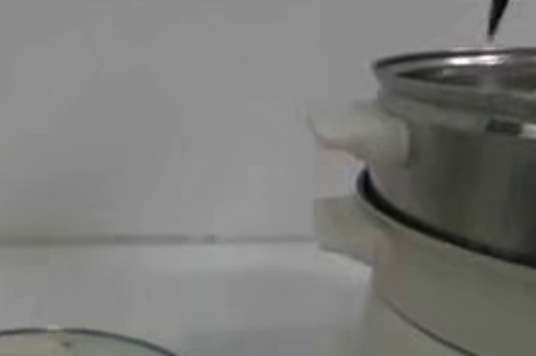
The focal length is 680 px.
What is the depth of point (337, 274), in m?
0.659
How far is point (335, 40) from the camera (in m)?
0.679
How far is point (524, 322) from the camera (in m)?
0.306
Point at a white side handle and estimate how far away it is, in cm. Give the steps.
Location: (361, 132)
Endpoints: (314, 132), (409, 132)
Apparent size = 409 - 314 = 95 px
True size ≈ 4.8 cm
Depth = focal length * true size / apparent size = 680 * 4.8 / 95 = 34.4 cm
